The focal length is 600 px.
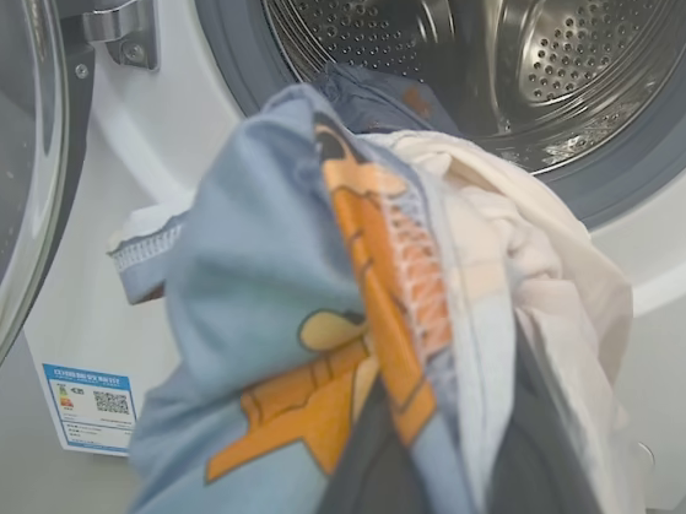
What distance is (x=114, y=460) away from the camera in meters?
0.615

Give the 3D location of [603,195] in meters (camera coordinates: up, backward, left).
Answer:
(0.039, -0.372, -0.172)

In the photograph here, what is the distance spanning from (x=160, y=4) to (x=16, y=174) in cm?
15.8

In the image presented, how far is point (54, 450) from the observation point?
621mm

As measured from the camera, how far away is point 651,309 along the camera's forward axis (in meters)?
0.401

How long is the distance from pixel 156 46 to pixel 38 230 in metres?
0.170

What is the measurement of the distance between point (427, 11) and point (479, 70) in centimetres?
8.9

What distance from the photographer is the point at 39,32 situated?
19.4 cm

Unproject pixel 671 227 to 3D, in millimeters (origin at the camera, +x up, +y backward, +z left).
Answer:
(18, -378, -226)

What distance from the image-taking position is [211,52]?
353 millimetres

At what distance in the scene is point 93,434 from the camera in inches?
22.40

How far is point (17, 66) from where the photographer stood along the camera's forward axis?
209 mm

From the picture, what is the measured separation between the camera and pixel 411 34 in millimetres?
653

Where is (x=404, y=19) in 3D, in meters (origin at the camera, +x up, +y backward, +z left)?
(0.265, -0.646, -0.066)

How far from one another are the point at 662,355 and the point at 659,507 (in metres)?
0.224

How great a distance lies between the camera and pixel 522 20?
0.622 metres

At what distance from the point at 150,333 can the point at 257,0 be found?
0.256 m

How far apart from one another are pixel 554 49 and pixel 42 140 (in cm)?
55.0
